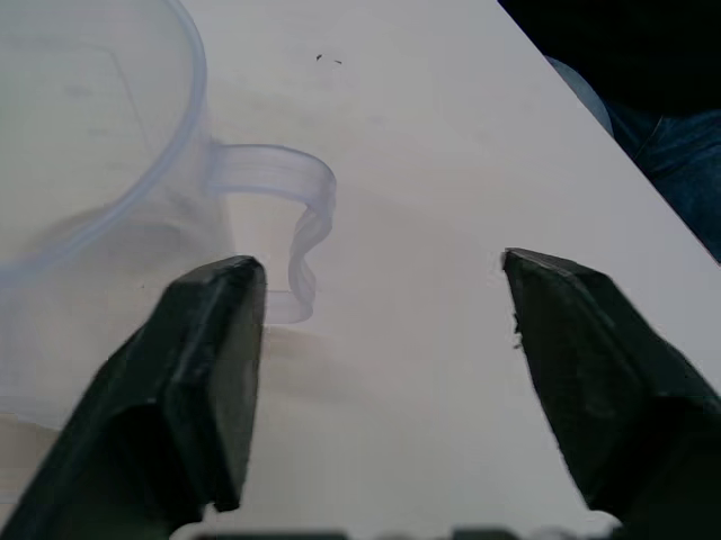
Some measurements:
how far away is the spot at 623,334 from the camera in this shot
Roughly is fine.
The camera is 63 mm from the spot at 623,334.
how far away is the spot at 601,387 from the camera in this shot
Roughly is fine.
The camera is 64 mm from the spot at 601,387.
how far away is the spot at 222,314 from the camera in this shot
Roughly is fine.
The camera is 67 mm from the spot at 222,314.
how far away is the spot at 532,80 from the camera in this shot
Roughly is fine.
The camera is 235 mm from the spot at 532,80.
how far away is the spot at 213,477 from the camera in this shot
Roughly is fine.
The camera is 64 mm from the spot at 213,477.
how far away is the spot at 316,341 from the camera in this shot
Roughly is fine.
The camera is 140 mm from the spot at 316,341.
Checking: how far is the spot at 337,79 from my camera right now? Roughly is fine.
About 211 mm.
